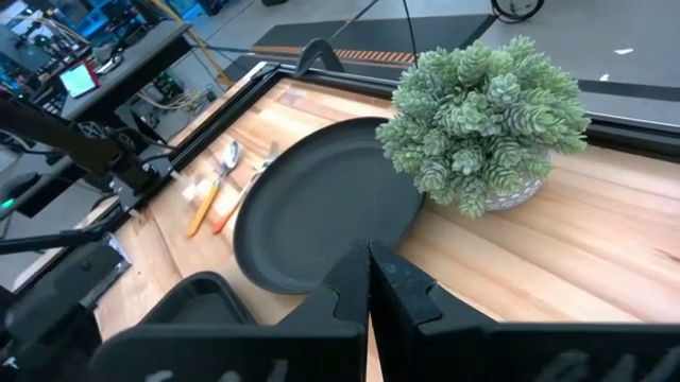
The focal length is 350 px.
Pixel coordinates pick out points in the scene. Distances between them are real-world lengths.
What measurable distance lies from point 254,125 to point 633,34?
1.718 m

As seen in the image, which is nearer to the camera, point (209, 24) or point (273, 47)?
point (273, 47)

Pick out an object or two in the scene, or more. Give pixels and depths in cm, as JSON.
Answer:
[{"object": "spoon", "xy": [214, 191], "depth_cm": 57.5}]

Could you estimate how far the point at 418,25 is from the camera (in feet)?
7.854

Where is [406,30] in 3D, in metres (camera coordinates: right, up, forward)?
(0.491, 1.161, 2.426)

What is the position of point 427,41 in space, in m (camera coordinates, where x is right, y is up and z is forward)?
(0.579, 0.973, 2.188)

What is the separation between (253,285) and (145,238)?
0.999ft

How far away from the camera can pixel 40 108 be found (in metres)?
0.506

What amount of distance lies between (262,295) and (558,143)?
0.316 meters

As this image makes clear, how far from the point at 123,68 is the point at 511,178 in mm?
1109

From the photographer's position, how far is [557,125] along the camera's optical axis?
0.230 metres

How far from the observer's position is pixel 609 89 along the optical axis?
52.72 inches

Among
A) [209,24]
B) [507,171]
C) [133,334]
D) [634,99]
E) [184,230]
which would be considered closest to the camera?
[133,334]

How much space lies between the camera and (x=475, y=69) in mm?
242

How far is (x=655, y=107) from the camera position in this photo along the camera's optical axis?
1205 millimetres

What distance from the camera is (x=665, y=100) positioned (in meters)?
1.204

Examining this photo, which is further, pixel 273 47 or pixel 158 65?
pixel 273 47

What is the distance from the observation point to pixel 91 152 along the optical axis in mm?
588
